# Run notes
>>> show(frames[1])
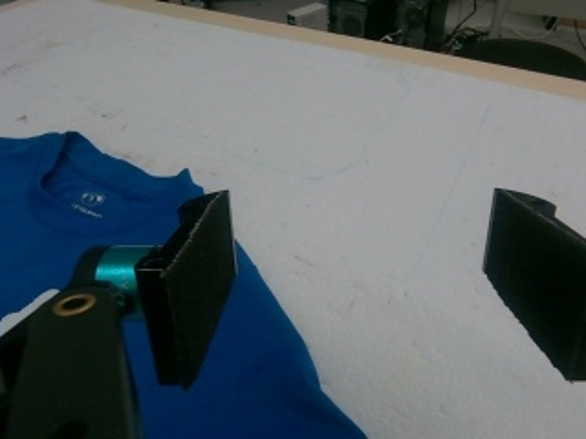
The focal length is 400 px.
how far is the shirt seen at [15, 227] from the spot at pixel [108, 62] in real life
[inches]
9.8 in.
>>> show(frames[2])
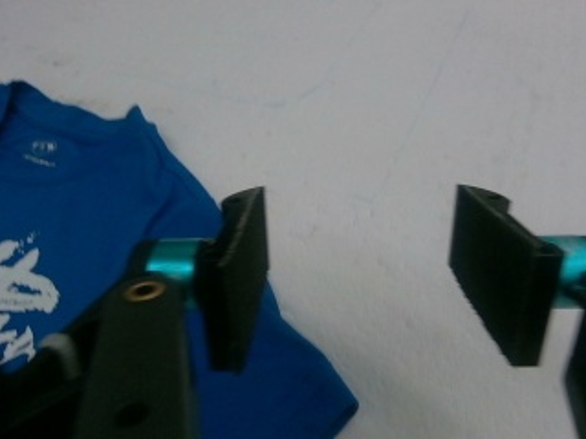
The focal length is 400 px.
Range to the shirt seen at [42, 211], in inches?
9.2 in.
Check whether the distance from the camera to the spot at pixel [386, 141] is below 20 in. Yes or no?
Yes.
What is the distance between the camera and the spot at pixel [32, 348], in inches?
7.2 in.
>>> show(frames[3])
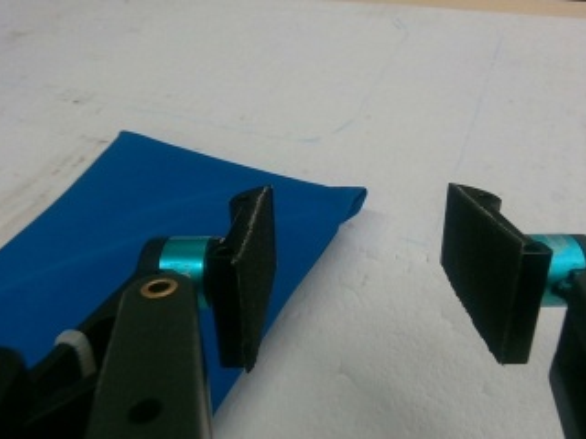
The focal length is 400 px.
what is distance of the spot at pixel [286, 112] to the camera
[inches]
10.8 in.
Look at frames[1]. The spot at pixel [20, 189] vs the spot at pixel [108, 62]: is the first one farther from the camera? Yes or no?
No.
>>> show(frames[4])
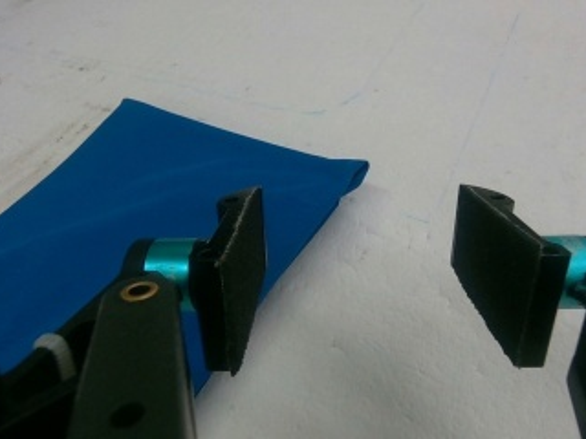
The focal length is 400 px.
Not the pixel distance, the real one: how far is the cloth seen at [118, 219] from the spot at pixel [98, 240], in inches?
0.5 in.
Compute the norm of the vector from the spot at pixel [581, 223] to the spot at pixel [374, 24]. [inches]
8.3 in.
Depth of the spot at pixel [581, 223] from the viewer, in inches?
6.5 in.
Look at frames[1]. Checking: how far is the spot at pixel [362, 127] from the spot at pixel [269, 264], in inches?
6.0 in.
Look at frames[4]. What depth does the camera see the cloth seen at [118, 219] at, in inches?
8.2 in.
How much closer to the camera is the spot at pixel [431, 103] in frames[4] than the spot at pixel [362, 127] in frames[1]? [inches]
3.6 in.
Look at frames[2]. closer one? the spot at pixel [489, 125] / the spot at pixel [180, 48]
The spot at pixel [489, 125].
